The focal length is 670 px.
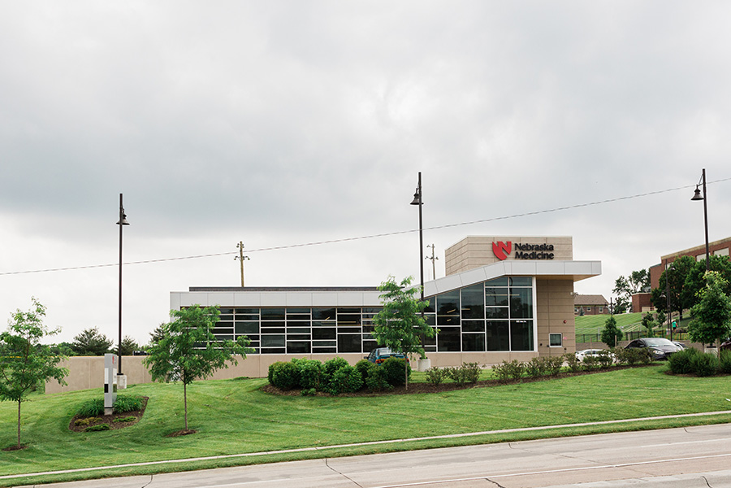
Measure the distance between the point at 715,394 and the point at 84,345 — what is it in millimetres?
50290

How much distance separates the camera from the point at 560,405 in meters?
23.0

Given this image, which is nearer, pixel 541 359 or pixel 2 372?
pixel 2 372

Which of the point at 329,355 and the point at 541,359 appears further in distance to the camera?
the point at 329,355

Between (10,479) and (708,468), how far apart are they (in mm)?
16407

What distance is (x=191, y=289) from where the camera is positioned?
47.2m

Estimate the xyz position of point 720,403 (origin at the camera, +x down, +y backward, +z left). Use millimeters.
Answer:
(5241, -21906, -11642)

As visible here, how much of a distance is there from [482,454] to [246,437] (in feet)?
28.6

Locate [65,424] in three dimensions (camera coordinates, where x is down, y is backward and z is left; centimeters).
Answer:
(715, -2652, 1193)

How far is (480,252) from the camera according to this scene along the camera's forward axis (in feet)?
178

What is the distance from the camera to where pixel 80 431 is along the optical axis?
1000 inches

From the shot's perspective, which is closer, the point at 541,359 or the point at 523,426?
the point at 523,426

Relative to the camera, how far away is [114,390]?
2833cm

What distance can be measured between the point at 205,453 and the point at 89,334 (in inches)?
1749

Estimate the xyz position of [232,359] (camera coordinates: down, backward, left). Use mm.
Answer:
(4471, -25953, 5167)

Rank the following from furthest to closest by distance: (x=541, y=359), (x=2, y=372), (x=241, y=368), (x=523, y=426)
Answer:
(x=241, y=368), (x=541, y=359), (x=2, y=372), (x=523, y=426)

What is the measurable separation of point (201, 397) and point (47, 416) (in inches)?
246

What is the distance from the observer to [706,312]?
30.4 m

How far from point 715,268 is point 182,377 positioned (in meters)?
68.0

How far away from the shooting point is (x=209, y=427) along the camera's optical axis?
78.8 feet

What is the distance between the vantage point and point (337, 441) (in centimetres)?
1958

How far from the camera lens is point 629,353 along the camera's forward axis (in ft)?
104

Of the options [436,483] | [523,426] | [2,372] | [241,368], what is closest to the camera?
[436,483]
